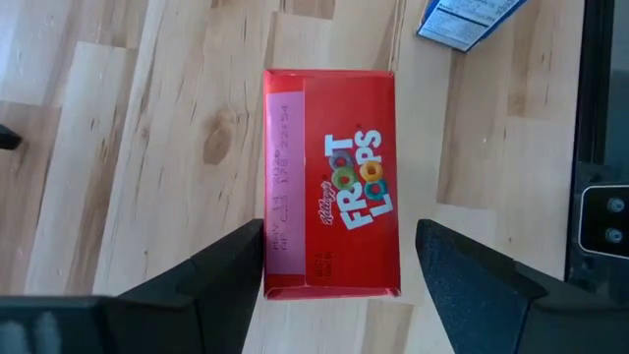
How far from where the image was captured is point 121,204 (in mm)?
212

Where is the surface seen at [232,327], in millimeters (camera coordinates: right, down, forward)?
(-20, 35, 75)

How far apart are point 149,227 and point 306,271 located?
6.36 inches

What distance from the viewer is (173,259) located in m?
0.210

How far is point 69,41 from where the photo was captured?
22.0cm

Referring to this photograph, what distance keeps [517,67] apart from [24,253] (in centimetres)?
35.9

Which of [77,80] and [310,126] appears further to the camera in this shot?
[77,80]

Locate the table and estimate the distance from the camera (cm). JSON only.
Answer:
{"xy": [482, 118], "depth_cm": 22.1}

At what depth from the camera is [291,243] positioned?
92 millimetres

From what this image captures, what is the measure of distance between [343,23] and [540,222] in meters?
0.194

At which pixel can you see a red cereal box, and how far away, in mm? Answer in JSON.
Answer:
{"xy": [329, 182], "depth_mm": 93}

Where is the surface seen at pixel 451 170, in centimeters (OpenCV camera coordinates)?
(9.2, -0.6, 21.8)

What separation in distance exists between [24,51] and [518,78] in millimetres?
346

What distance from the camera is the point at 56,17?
0.725 ft

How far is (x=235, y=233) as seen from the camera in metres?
0.091

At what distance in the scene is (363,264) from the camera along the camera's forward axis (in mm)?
92

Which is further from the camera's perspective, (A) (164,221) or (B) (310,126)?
(A) (164,221)

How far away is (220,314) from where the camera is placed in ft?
0.222
